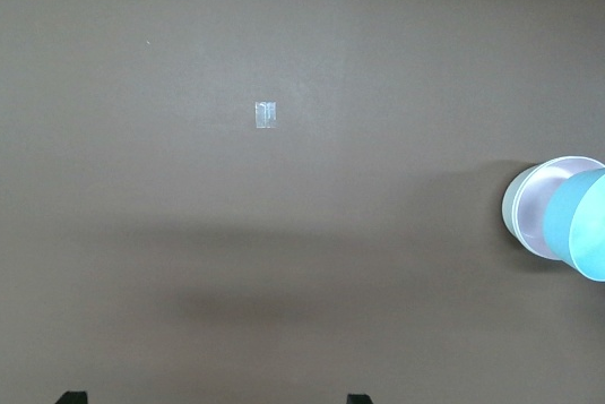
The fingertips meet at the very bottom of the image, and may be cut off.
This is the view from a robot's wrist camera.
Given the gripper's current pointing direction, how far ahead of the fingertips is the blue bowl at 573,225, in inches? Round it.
10 inches or so.

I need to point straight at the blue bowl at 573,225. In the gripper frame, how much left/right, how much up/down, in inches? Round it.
Move the gripper 13 inches right and 2 inches up.

